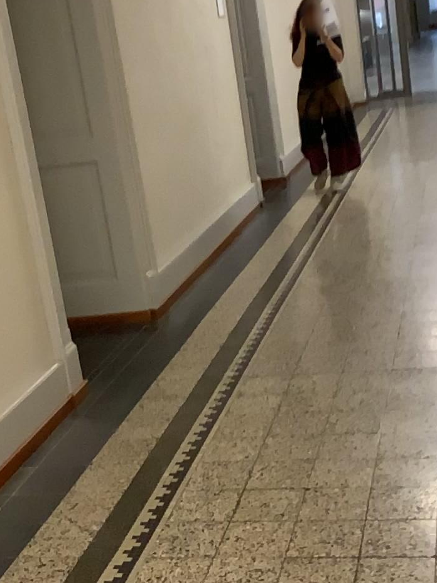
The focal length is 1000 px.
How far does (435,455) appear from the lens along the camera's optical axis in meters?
3.24

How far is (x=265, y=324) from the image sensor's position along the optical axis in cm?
481

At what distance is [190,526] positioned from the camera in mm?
3014

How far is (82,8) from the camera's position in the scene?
483cm

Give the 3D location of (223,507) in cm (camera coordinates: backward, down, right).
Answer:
(-310, 66, 2)

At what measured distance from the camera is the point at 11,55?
3.88 metres

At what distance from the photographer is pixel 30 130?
486 cm

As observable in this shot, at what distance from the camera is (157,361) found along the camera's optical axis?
14.9ft

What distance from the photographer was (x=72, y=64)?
4.88 metres

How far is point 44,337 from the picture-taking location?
4.03 m
